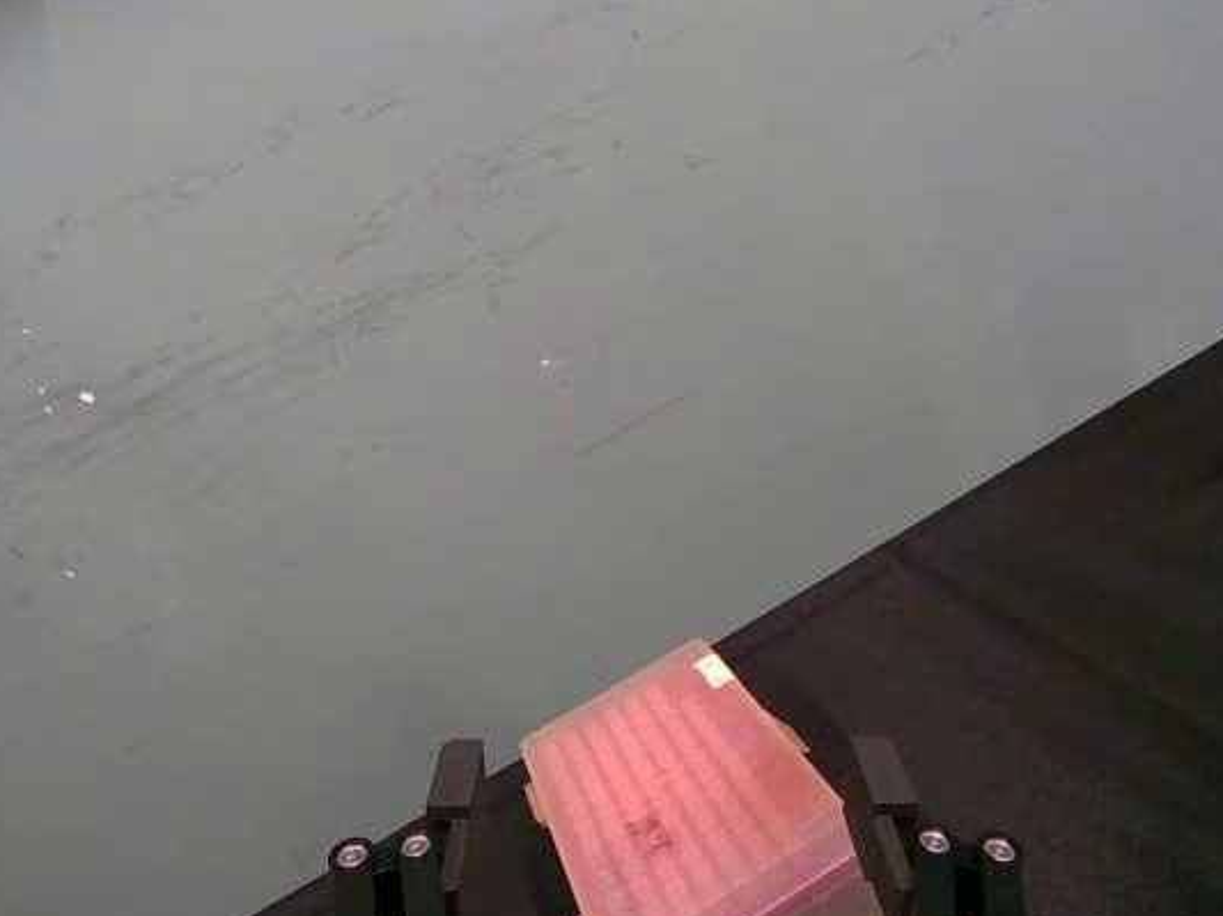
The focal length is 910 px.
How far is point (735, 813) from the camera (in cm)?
25.2
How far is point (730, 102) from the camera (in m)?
0.734
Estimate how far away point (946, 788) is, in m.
0.300
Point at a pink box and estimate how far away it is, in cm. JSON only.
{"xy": [698, 834], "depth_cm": 24.9}
